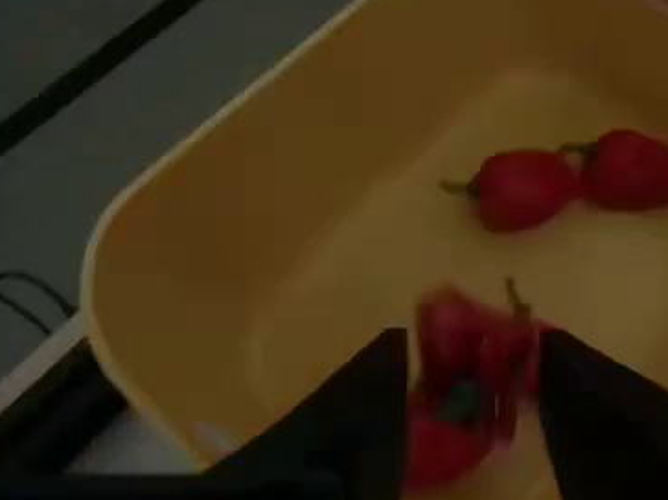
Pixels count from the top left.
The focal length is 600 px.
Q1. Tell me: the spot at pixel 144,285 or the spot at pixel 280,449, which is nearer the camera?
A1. the spot at pixel 280,449

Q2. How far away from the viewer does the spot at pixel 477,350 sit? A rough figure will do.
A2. 13 cm

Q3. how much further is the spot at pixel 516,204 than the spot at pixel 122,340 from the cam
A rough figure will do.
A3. 6 cm

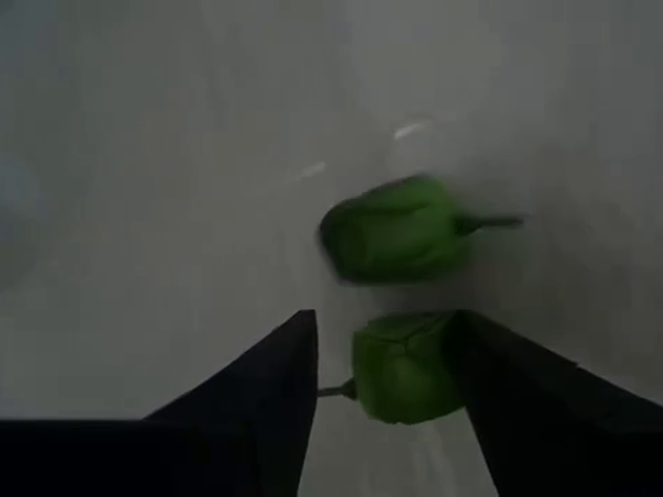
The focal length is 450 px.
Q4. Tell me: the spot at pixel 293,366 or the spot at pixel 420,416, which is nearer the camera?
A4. the spot at pixel 293,366

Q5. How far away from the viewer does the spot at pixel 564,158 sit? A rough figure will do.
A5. 11 cm

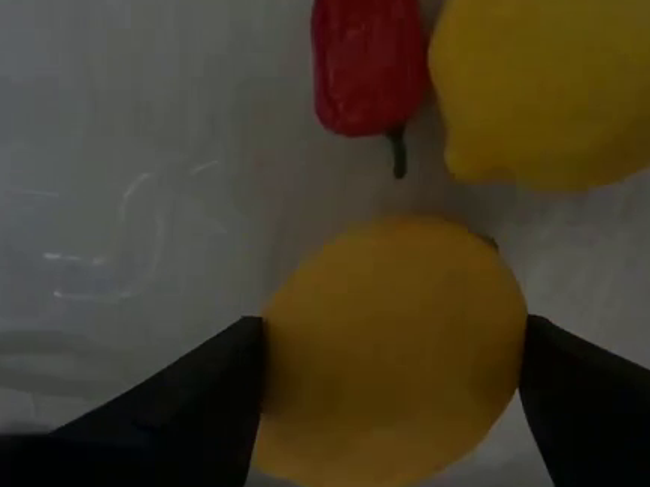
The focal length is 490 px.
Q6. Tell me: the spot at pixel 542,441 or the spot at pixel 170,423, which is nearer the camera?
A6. the spot at pixel 170,423

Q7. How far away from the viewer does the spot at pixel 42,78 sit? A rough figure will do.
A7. 14 cm

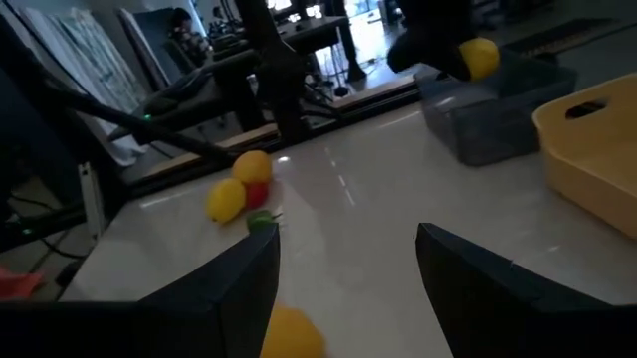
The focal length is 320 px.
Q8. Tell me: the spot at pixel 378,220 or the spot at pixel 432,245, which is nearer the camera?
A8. the spot at pixel 432,245

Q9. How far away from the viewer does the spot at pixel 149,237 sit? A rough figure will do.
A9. 48 cm

